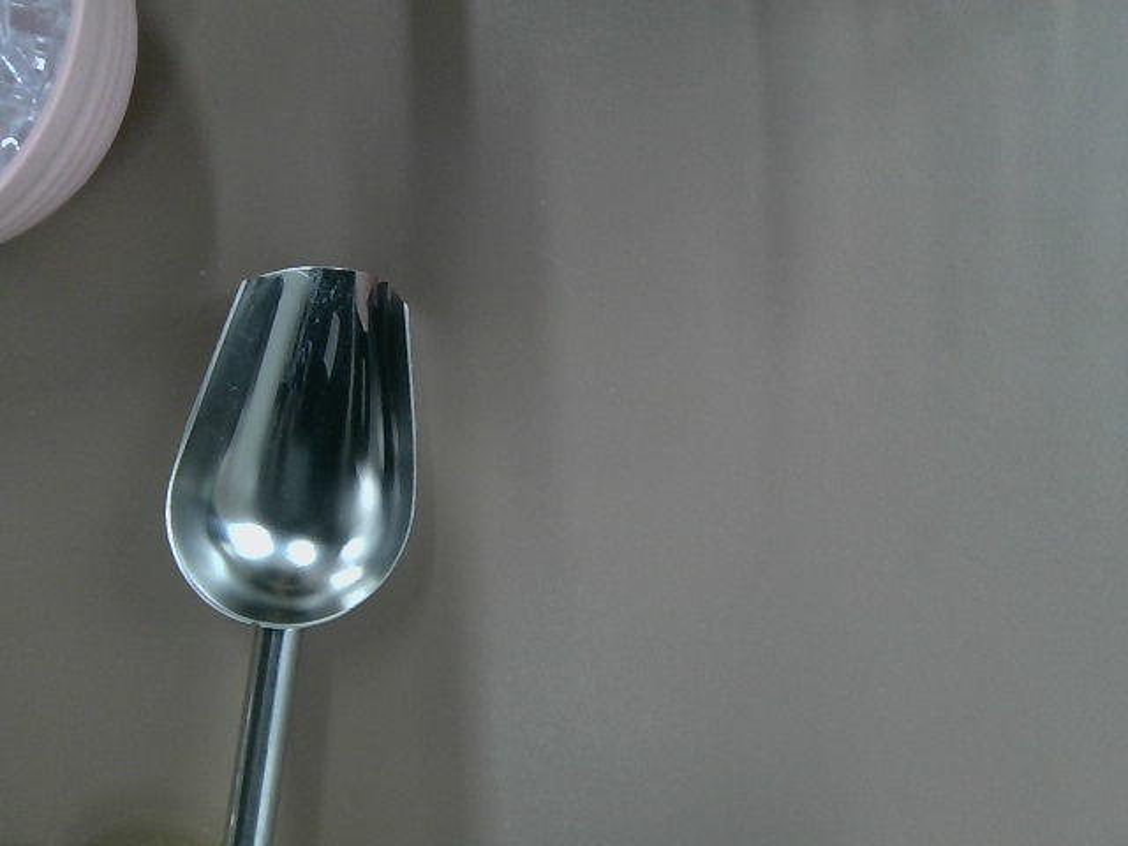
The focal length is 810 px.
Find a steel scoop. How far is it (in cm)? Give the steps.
Position in the image: (291, 492)
Opposite edges: (175, 556), (397, 556)
Span in the image = 397 - 175 = 222 px
Real span ≈ 8.5 cm
Depth = focal length * real span / span in the image = 810 * 8.5 / 222 = 31.0 cm
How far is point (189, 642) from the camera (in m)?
0.365
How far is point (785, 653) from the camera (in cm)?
36.0
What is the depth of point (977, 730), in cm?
36.2
